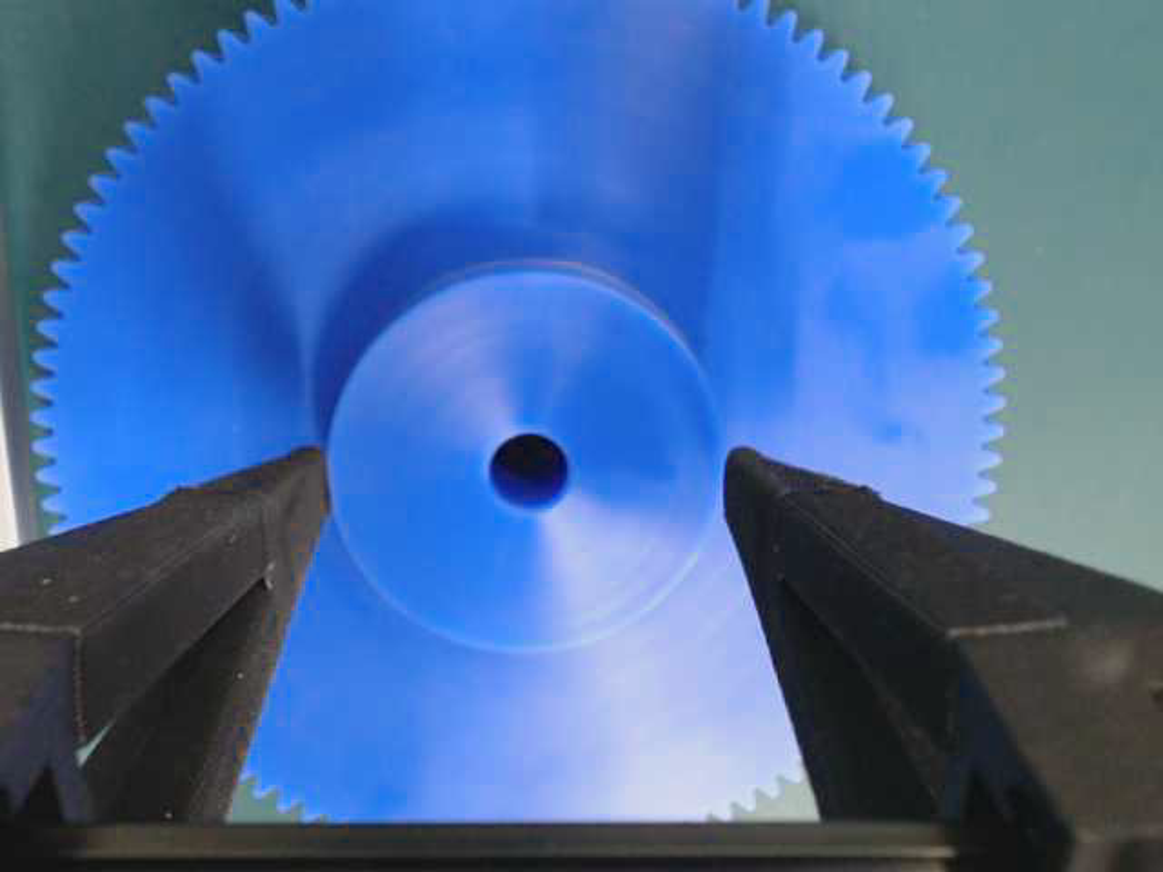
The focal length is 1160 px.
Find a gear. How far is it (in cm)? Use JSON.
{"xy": [522, 255], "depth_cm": 17.5}
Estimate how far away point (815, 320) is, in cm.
18.0
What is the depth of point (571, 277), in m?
0.169
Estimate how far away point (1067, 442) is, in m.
0.198
